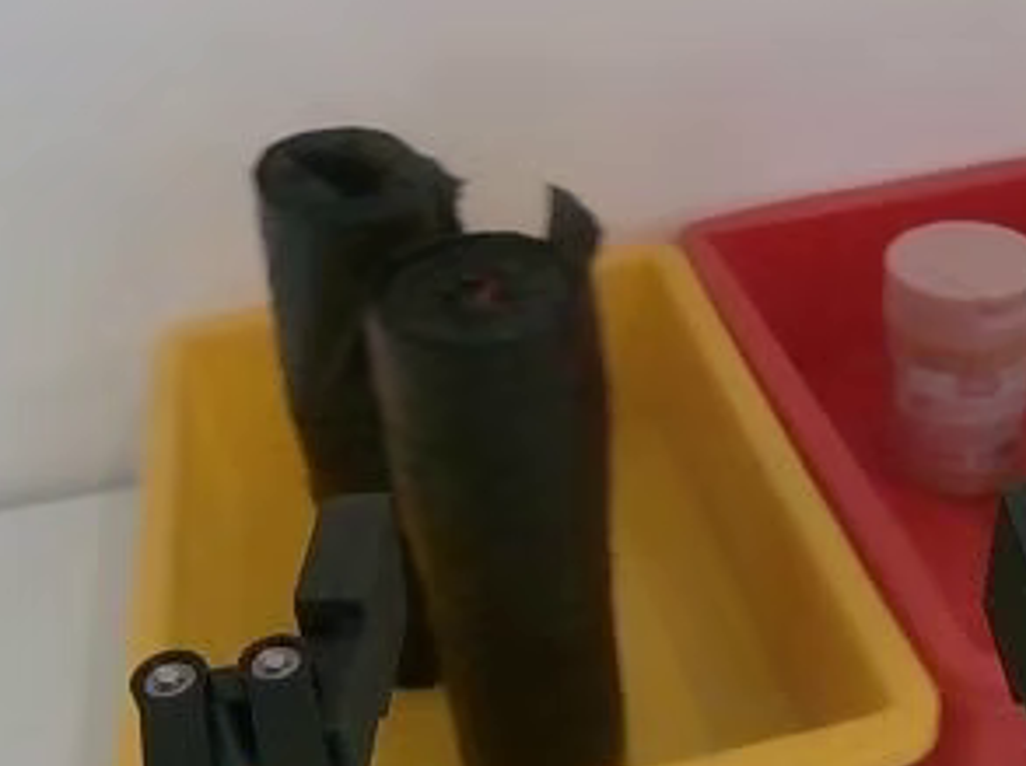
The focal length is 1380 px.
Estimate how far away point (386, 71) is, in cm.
42.9
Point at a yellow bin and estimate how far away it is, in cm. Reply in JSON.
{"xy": [779, 690], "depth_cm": 38.1}
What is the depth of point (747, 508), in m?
0.398
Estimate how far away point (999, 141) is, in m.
0.511
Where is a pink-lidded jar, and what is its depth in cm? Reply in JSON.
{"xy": [964, 281], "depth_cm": 43.6}
